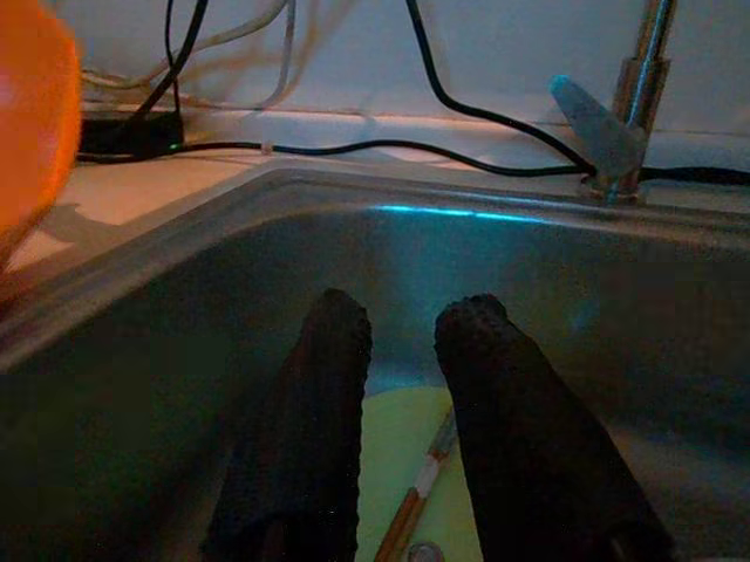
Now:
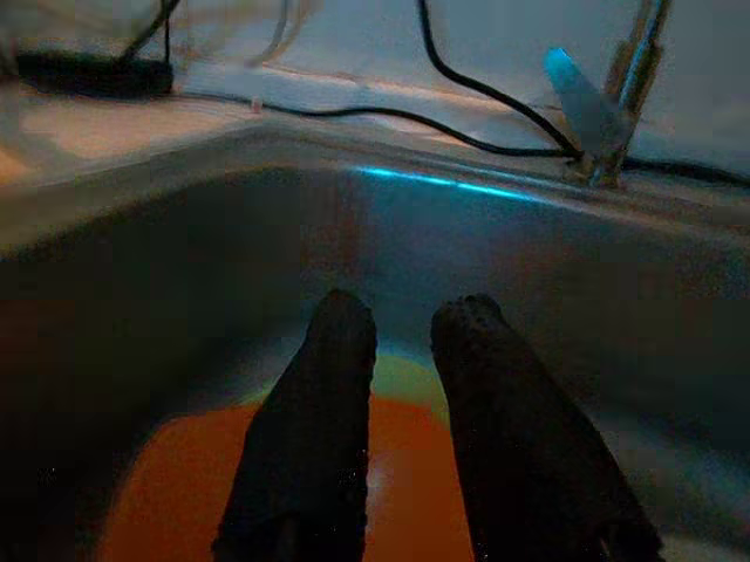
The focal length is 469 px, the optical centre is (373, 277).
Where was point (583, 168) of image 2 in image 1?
[599, 184]
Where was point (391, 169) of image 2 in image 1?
[407, 204]
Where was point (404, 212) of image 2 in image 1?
[423, 246]
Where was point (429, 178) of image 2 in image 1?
[446, 210]
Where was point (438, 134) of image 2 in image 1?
[448, 161]
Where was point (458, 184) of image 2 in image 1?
[476, 214]
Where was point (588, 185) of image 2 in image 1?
[606, 202]
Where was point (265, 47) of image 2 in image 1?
[271, 92]
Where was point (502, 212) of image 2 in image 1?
[521, 238]
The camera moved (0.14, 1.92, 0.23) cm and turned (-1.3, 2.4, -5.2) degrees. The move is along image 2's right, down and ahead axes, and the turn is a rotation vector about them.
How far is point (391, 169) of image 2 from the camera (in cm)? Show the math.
In image 1: (407, 204)
Lens distortion: small
Without the rotation = (407, 204) rotated by (1.3, -2.4, 5.2) degrees = (394, 196)
Shift in y = 196 − 169 = 27 px
Pixels from centre = 196 − 277 = -81 px
Depth = (focal length × move down − pixels from centre × move ahead) ÷ shift = (469 × 1.92 − (-81) × 0.23) ÷ 27 = (900.48 − (-18.63)) ÷ 27 = 919.11 ÷ 27 = 34.0 cm
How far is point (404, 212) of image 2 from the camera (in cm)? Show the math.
In image 1: (423, 246)
Lens distortion: small
Without the rotation = (423, 246) rotated by (1.3, -2.4, 5.2) degrees = (406, 239)
Shift in y = 239 − 212 = 27 px
Pixels from centre = 239 − 277 = -38 px
Depth = (focal length × move down − pixels from centre × move ahead) ÷ shift = (469 × 1.92 − (-38) × 0.23) ÷ 27 = (900.48 − (-8.74)) ÷ 27 = 909.22 ÷ 27 = 33.7 cm
